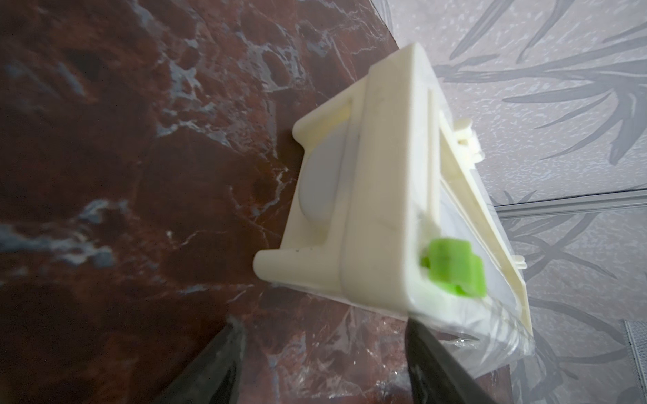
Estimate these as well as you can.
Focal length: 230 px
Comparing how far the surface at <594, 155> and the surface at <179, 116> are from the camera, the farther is the surface at <594, 155>.
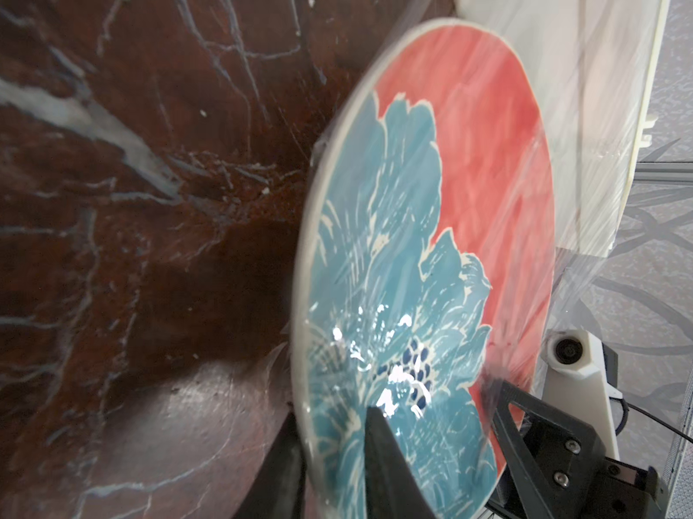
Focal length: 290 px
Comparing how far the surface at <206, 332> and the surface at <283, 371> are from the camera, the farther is the surface at <283, 371>.
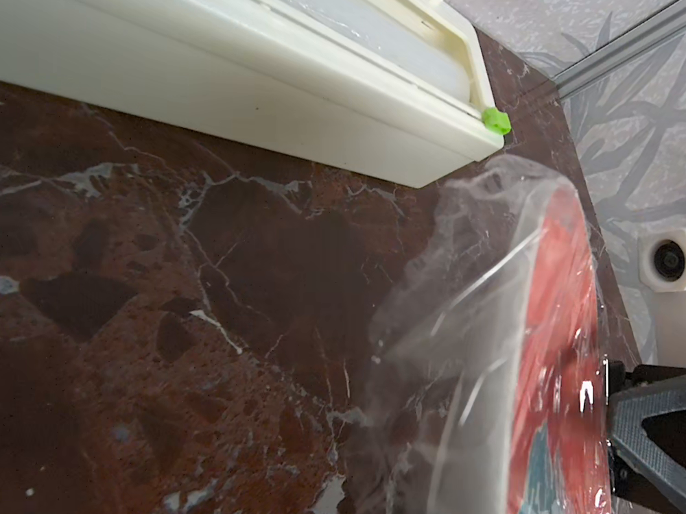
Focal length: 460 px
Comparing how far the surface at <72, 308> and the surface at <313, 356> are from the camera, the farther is the surface at <313, 356>.
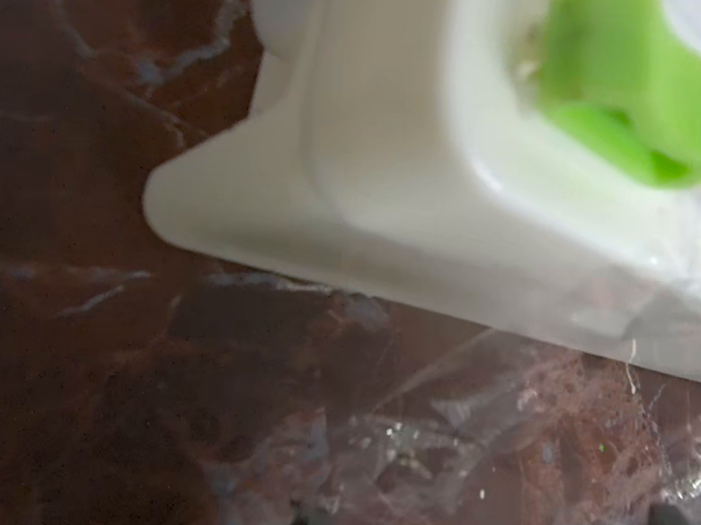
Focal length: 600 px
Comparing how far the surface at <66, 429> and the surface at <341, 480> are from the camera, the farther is the surface at <341, 480>.
